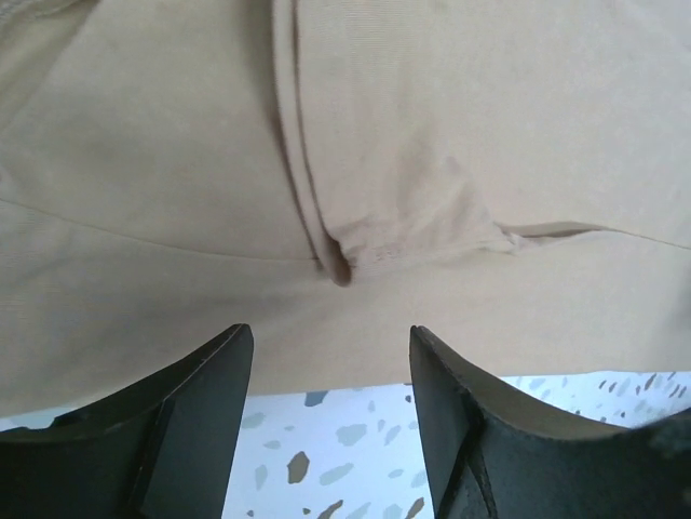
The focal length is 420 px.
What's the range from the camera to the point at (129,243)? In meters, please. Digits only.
0.149
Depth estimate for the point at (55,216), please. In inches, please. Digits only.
5.3
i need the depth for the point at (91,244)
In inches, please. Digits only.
5.6
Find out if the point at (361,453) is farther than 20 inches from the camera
No
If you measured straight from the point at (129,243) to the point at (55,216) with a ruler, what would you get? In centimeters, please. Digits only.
2.3
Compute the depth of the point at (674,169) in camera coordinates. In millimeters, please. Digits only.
308
